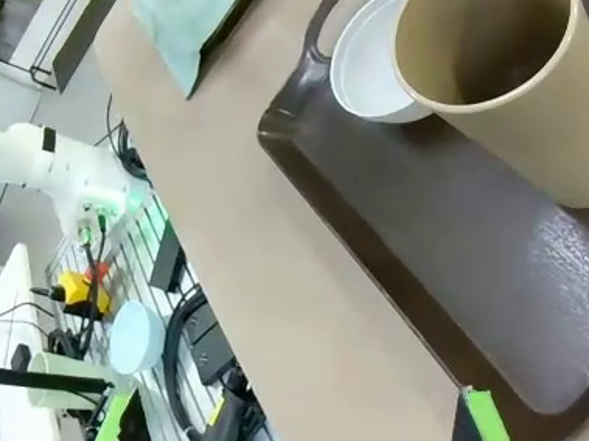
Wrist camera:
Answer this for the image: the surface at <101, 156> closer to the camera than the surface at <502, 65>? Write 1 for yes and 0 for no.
0
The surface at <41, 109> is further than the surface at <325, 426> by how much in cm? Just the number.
371.0
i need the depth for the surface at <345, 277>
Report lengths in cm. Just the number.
43.8
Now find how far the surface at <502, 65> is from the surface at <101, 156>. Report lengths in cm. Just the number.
84.9
